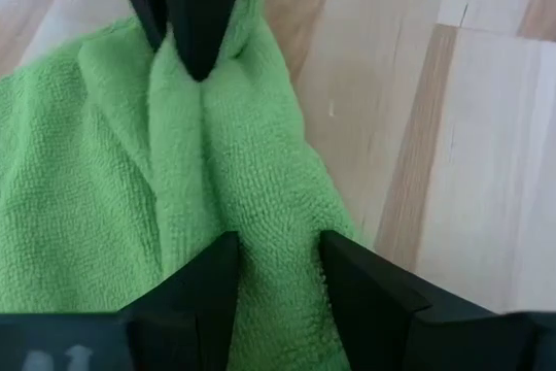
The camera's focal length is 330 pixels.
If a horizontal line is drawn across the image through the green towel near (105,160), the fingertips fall below it.
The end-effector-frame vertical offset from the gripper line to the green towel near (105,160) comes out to 0.022 metres up.
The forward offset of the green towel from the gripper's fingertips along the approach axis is 0.028 metres.
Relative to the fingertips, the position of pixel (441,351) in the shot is lower.
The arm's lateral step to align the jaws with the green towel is 0.065 metres left.
